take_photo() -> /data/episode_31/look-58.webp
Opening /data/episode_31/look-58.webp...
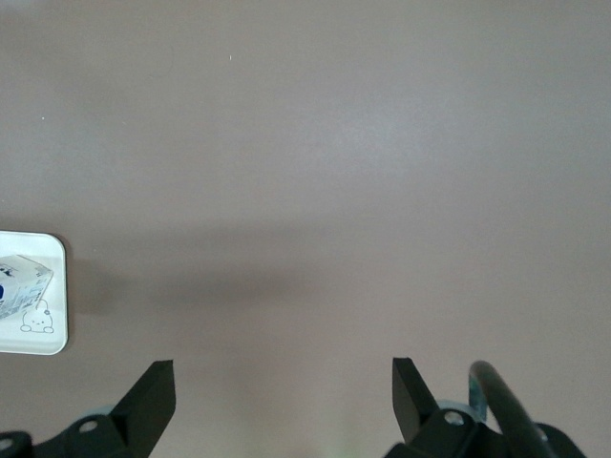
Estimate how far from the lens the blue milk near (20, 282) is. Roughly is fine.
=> 563 mm
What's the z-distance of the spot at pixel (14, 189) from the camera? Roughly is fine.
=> 617 mm
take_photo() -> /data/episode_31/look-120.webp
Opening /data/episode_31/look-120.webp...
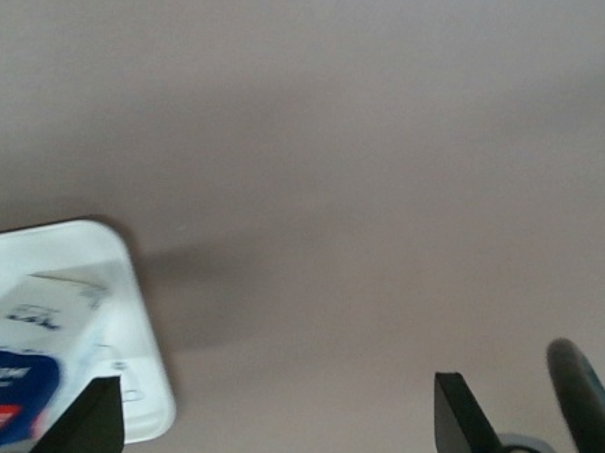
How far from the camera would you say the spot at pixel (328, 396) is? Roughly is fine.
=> 493 mm
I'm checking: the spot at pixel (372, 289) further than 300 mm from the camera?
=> Yes
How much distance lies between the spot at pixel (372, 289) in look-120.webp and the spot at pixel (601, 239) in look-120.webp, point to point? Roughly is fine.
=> 198 mm
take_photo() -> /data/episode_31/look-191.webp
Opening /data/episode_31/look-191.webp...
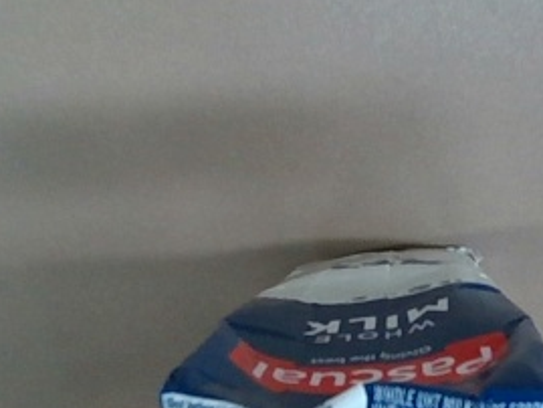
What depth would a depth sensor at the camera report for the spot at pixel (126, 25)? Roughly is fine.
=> 305 mm
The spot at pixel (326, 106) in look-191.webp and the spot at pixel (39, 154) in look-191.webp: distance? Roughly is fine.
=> 109 mm
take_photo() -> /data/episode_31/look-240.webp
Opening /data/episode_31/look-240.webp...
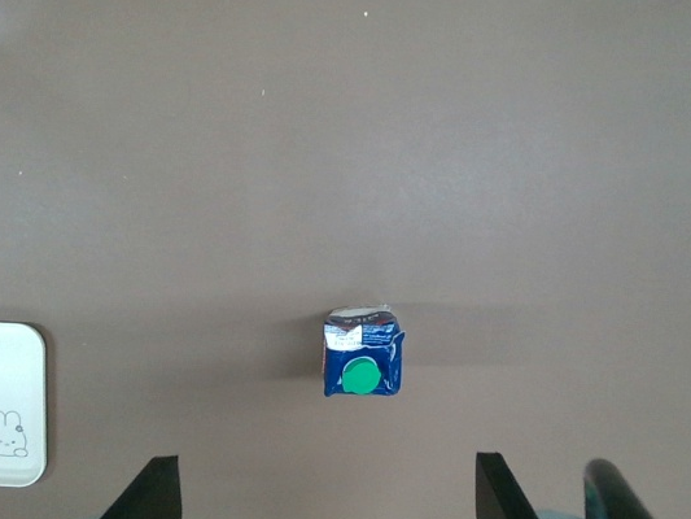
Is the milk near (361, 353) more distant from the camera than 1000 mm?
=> No
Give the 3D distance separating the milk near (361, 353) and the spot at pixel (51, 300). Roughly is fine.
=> 445 mm
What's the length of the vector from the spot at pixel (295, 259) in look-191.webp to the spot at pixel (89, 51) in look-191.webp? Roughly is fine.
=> 108 mm
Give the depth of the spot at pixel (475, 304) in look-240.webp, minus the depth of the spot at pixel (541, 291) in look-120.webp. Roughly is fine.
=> 166 mm
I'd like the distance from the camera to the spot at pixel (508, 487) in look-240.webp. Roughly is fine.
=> 121 mm
